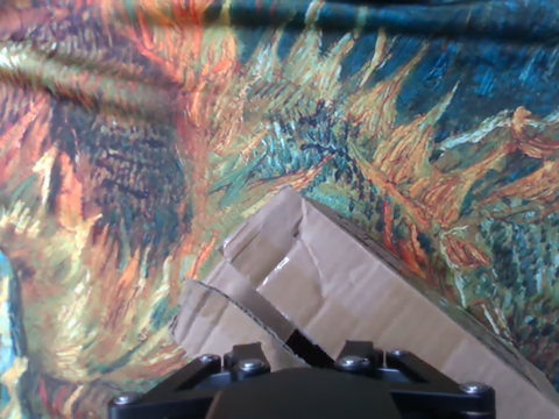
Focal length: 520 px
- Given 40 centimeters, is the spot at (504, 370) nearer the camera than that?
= Yes.
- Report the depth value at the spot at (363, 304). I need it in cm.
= 28
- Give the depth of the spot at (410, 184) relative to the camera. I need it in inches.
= 16
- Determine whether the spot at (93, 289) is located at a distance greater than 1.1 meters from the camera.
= No.
